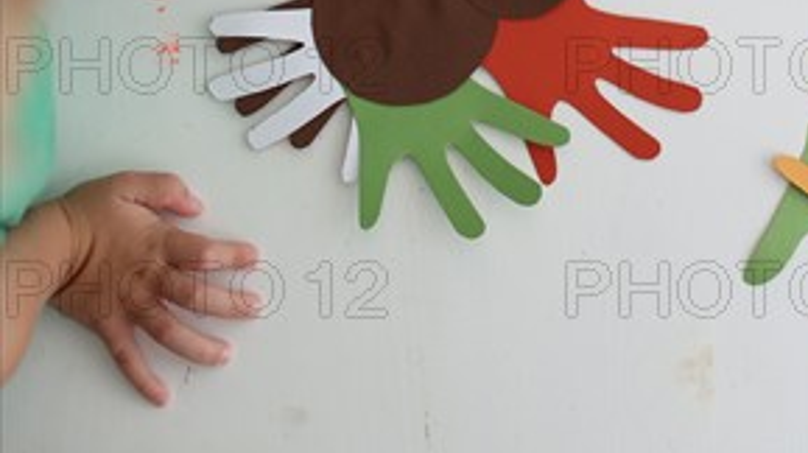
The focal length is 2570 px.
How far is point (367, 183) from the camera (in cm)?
125.9
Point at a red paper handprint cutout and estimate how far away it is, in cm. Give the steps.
Position in the image: (591, 60)
Edge pixels: (510, 96), (703, 29)
Size in pixels = sqrt((703 - 510)^2 + (96 - 29)^2) = 204 px
Physical size: about 10.1 cm
Distance = focal length * physical size / size in pixels = 2570 * 10.1 / 204 = 127.2 cm
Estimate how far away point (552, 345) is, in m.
1.23
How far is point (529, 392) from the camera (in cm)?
122.8
